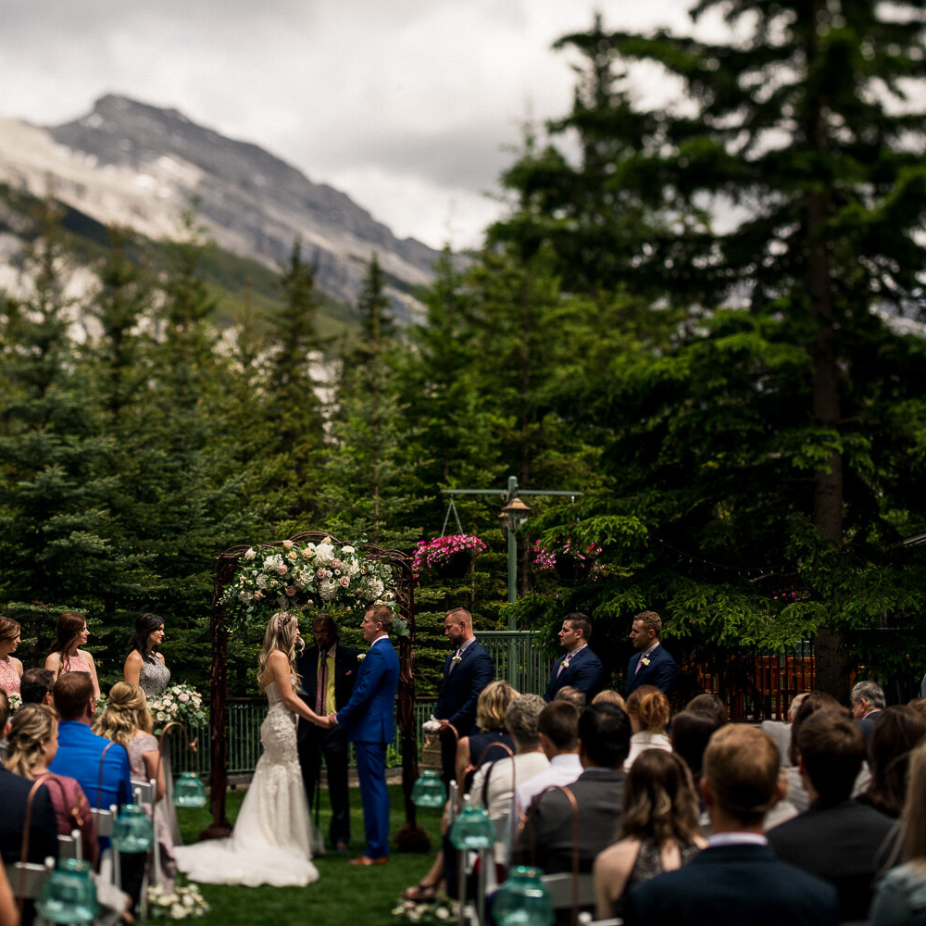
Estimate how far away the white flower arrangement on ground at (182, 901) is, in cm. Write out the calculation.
Edges: (149, 909), (210, 904)
Physical span ≈ 38.1 cm
Span in the image = √((210 - 149)² + (909 - 904)²) = 61 px
Focal length ≈ 1130 px
Distance = focal length × physical span / span in the image = 1130 × 38.1 / 61 = 705.8 cm
